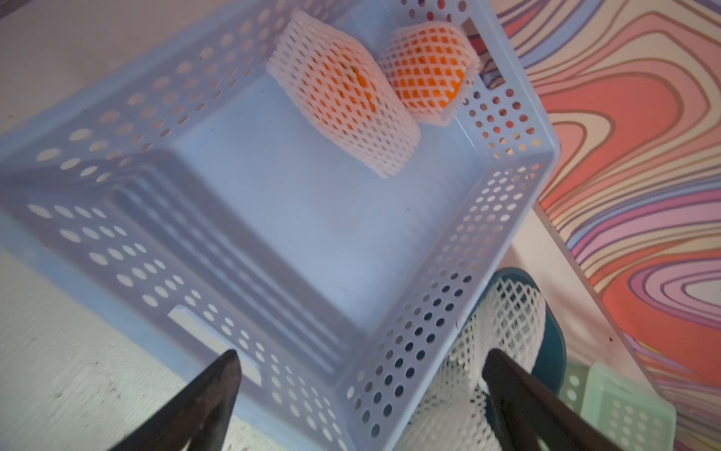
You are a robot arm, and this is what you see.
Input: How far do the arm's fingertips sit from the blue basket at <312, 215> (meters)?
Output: about 0.157 m
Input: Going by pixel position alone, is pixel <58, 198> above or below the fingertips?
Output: above
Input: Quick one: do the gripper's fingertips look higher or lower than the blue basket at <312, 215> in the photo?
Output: lower
